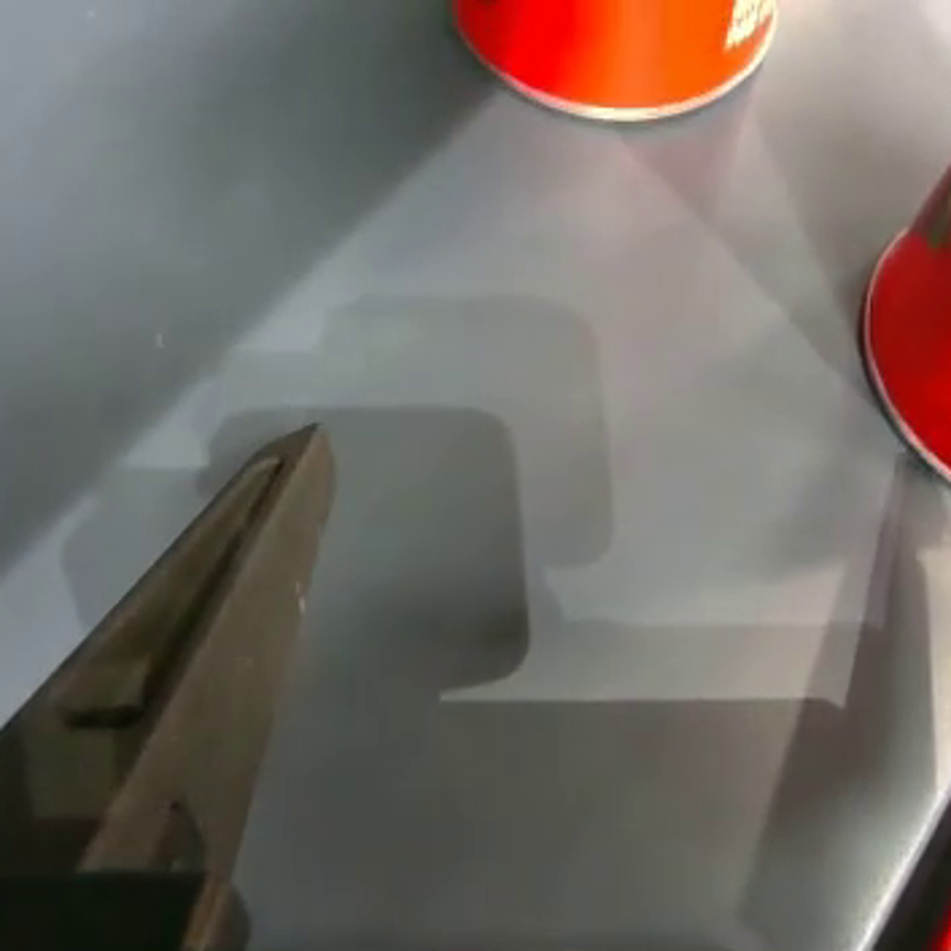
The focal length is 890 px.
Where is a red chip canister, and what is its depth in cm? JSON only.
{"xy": [610, 57], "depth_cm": 15.7}
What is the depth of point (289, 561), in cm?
10.8
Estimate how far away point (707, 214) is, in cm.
16.7
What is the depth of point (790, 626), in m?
0.140
